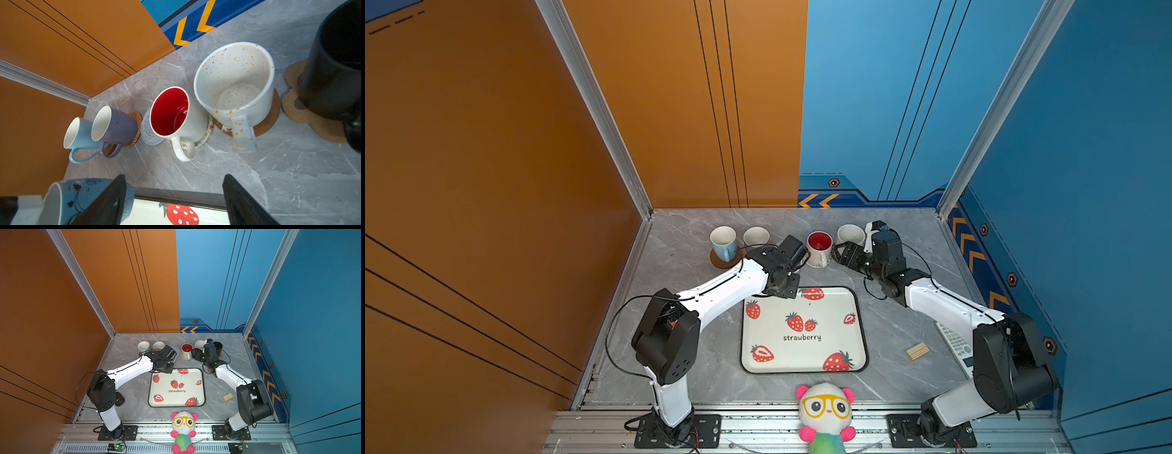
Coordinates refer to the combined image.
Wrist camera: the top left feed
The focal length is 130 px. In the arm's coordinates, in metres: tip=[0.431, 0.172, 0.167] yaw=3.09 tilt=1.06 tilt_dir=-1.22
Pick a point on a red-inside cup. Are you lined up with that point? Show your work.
Red-inside cup: at (175, 116)
Going straight down, the gripper lands at: (228, 178)
Gap right in the image ~ -0.088 m
Gap up in the image ~ 0.118 m
Image right, in the arm's axes = (cos(yaw), sin(yaw)) = (cos(3.09), sin(3.09)) = (-0.999, 0.052)
Image up, in the arm's axes = (-sin(yaw), cos(yaw)) = (-0.052, -0.999)
Move = gap right * image right + gap up * image up = -0.088 * (-0.999, 0.052) + 0.118 * (-0.052, -0.999) = (0.082, -0.122) m
Goal = tip + move = (0.431, 0.172) + (0.082, -0.122) = (0.513, 0.050) m
Distance to move = sqrt(0.082**2 + (-0.122)**2) = 0.147 m
Lined up (within 0.02 m)? 0.147 >= 0.02, so no
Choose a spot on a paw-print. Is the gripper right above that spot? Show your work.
Paw-print: at (312, 120)
Going straight down, the gripper lands at: (228, 178)
Gap right in the image ~ 0.125 m
Gap up in the image ~ 0.066 m
Image right, in the arm's axes = (cos(yaw), sin(yaw)) = (cos(3.09), sin(3.09)) = (-0.999, 0.052)
Image up, in the arm's axes = (-sin(yaw), cos(yaw)) = (-0.052, -0.999)
Move = gap right * image right + gap up * image up = 0.125 * (-0.999, 0.052) + 0.066 * (-0.052, -0.999) = (-0.128, -0.059) m
Goal = tip + move = (0.431, 0.172) + (-0.128, -0.059) = (0.303, 0.113) m
Distance to move = sqrt((-0.128)**2 + (-0.059)**2) = 0.141 m
Lined up (within 0.02 m)? 0.141 >= 0.02, so no
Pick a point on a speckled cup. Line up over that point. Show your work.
Speckled cup: at (234, 81)
Going straight down, the gripper lands at: (228, 178)
Gap right in the image ~ 0.046 m
Gap up in the image ~ 0.145 m
Image right, in the arm's axes = (cos(yaw), sin(yaw)) = (cos(3.09), sin(3.09)) = (-0.999, 0.052)
Image up, in the arm's axes = (-sin(yaw), cos(yaw)) = (-0.052, -0.999)
Move = gap right * image right + gap up * image up = 0.046 * (-0.999, 0.052) + 0.145 * (-0.052, -0.999) = (-0.053, -0.142) m
Goal = tip + move = (0.431, 0.172) + (-0.053, -0.142) = (0.378, 0.030) m
Distance to move = sqrt((-0.053)**2 + (-0.142)**2) = 0.152 m
Lined up before moving (within 0.02 m)? 0.152 >= 0.02, so no
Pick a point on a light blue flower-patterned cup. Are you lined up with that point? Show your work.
Light blue flower-patterned cup: at (78, 196)
Going straight down, the gripper lands at: (228, 178)
Gap right in the image ~ -0.144 m
Gap up in the image ~ -0.017 m
Image right, in the arm's axes = (cos(yaw), sin(yaw)) = (cos(3.09), sin(3.09)) = (-0.999, 0.052)
Image up, in the arm's axes = (-sin(yaw), cos(yaw)) = (-0.052, -0.999)
Move = gap right * image right + gap up * image up = -0.144 * (-0.999, 0.052) + (-0.017) * (-0.052, -0.999) = (0.145, 0.009) m
Goal = tip + move = (0.431, 0.172) + (0.145, 0.009) = (0.576, 0.181) m
Distance to move = sqrt(0.145**2 + 0.009**2) = 0.145 m
Lined up (within 0.02 m)? 0.145 >= 0.02, so no
